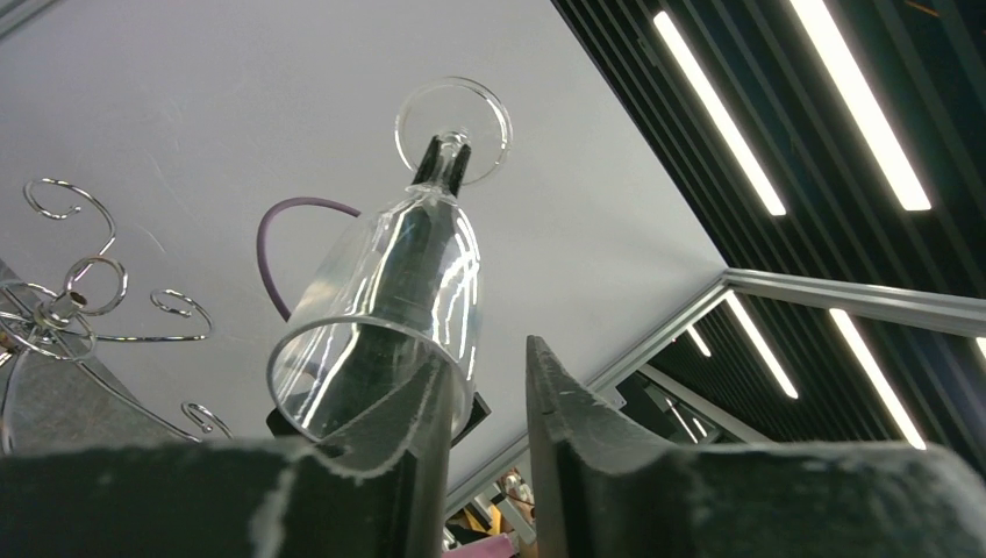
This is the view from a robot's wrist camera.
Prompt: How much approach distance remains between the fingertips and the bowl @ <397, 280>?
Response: 15 millimetres

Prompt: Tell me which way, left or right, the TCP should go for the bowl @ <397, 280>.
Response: Left

